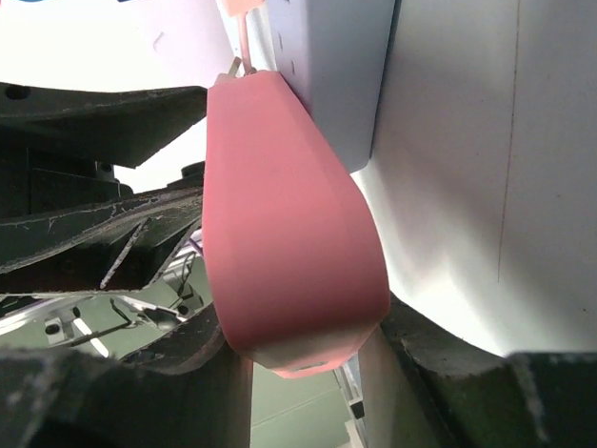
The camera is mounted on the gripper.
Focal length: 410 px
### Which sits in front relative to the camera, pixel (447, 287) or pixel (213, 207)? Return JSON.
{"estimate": "pixel (213, 207)"}

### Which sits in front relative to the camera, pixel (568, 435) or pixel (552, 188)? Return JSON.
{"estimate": "pixel (568, 435)"}

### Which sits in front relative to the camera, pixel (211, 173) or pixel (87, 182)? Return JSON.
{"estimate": "pixel (211, 173)"}

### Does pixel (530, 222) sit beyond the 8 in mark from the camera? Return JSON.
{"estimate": false}

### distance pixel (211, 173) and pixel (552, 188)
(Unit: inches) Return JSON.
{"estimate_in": 2.8}

